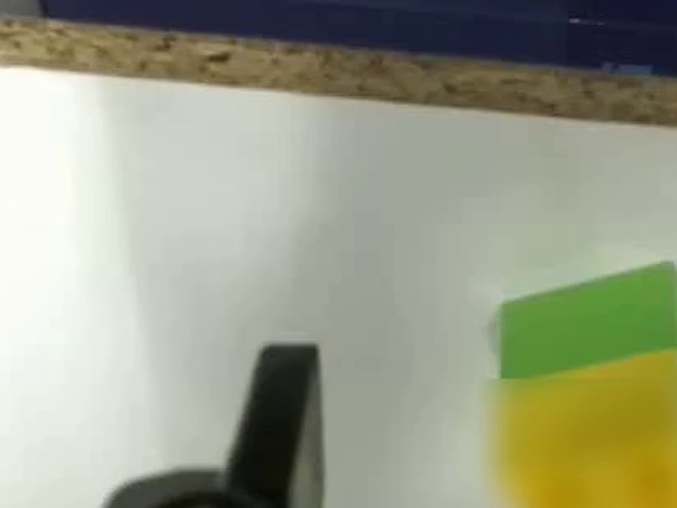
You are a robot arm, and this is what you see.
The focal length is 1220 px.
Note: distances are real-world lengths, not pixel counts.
distance the point at (214, 135) to the point at (354, 246)	31mm
range to the point at (214, 135)	207mm
closer to viewer the point at (267, 500) vs the point at (251, 248)	the point at (267, 500)
camera depth of the point at (493, 120)	195mm
